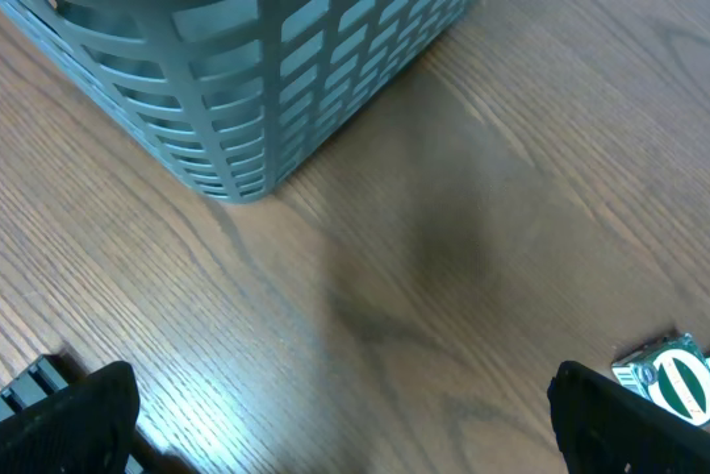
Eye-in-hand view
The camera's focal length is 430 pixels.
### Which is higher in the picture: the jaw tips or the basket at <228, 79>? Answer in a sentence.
In the picture, the basket at <228, 79> appears higher than the jaw tips.

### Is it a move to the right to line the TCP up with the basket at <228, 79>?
Nope.

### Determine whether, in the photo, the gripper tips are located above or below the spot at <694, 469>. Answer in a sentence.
In the photo, the gripper tips are above the spot at <694, 469>.

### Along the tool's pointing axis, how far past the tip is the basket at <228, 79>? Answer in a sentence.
The basket at <228, 79> lies ahead of the gripper tips, along the gripper axis, by 10.8 cm.

